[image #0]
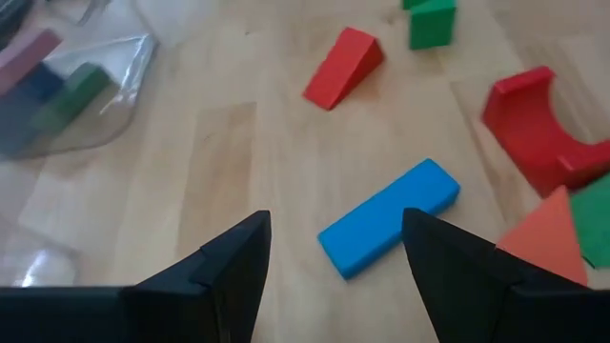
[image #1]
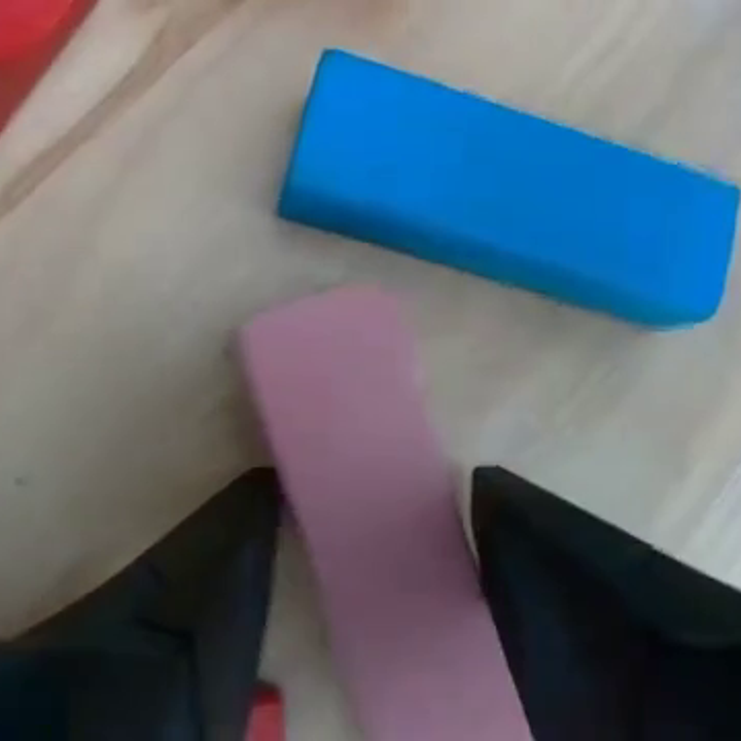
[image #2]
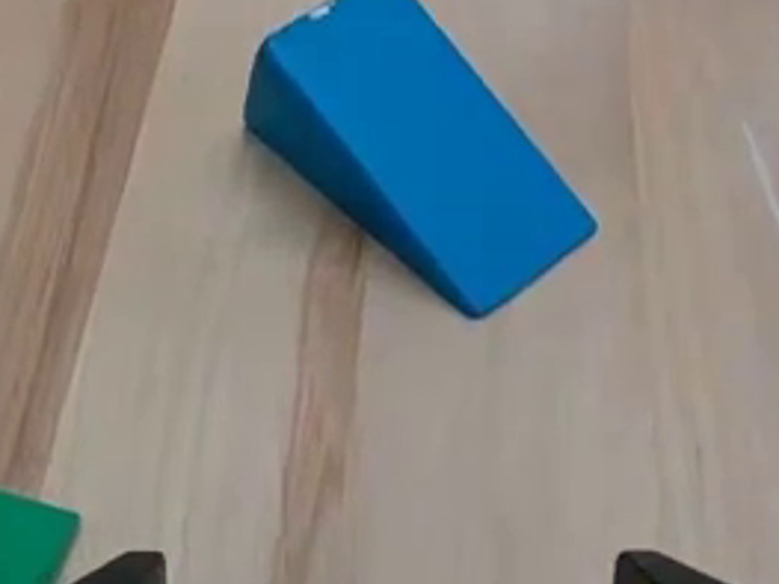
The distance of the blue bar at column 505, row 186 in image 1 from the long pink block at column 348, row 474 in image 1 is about 0.049m.
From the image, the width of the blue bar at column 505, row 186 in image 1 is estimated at 0.025m.
